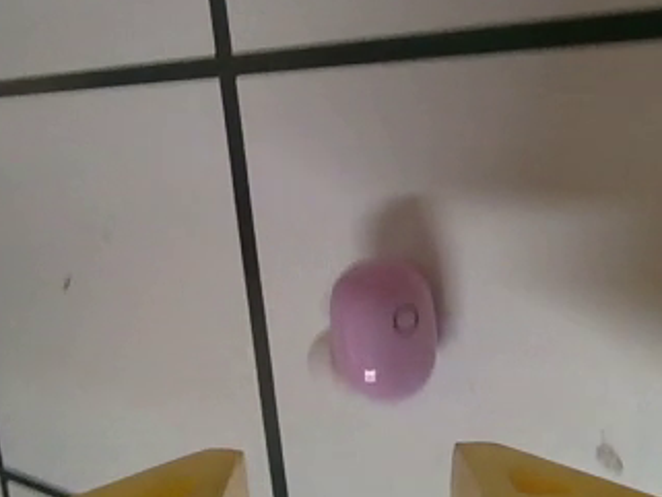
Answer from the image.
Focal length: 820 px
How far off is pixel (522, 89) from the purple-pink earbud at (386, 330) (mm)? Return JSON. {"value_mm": 38}
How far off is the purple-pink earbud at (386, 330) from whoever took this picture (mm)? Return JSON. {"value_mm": 117}
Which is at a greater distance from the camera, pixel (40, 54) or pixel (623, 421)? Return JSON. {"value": "pixel (40, 54)"}
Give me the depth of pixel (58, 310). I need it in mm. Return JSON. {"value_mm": 186}
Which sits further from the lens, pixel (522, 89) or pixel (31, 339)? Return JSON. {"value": "pixel (31, 339)"}
